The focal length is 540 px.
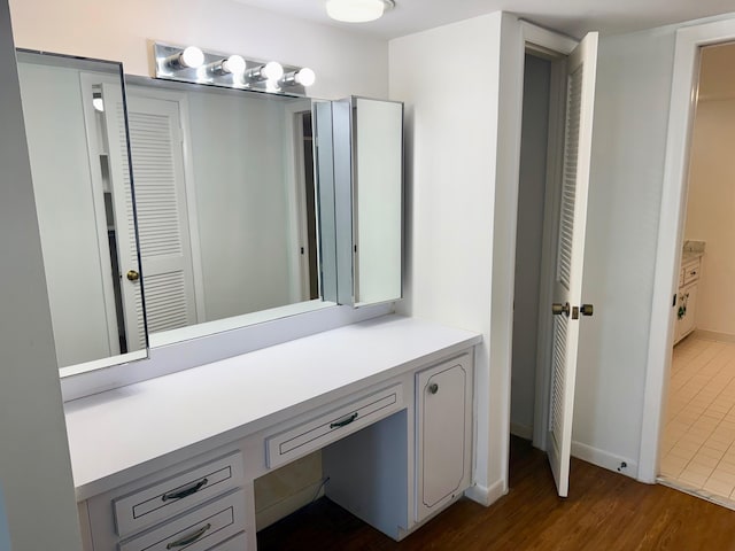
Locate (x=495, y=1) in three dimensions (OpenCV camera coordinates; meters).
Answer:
(0.46, -0.98, 1.93)

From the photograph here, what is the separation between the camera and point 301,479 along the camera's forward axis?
244 cm

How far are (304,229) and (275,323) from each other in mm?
426

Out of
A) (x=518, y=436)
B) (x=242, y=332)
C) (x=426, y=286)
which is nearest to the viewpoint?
(x=242, y=332)

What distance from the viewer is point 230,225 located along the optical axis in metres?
2.07

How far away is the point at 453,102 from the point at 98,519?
6.35 feet

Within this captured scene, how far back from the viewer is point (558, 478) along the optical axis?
2.46 m

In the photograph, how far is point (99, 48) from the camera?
5.33 feet

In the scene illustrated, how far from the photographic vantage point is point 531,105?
111 inches

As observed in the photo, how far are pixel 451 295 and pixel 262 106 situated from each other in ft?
3.75

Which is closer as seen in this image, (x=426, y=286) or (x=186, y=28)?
(x=186, y=28)

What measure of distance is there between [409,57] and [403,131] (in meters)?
0.32

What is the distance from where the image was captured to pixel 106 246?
1688 mm

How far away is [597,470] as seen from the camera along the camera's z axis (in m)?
2.72

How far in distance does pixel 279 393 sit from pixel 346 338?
0.65 m

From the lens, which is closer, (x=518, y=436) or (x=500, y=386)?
(x=500, y=386)

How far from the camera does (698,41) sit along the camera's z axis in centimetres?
222

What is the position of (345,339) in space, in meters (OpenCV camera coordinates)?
(-0.10, 0.27, 2.31)

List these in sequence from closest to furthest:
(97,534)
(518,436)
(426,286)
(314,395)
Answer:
(97,534)
(314,395)
(426,286)
(518,436)

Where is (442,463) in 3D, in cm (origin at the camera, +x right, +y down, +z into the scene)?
(32, 79, 225)

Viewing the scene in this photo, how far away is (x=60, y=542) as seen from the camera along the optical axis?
87 centimetres

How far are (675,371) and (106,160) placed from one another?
4.19 meters
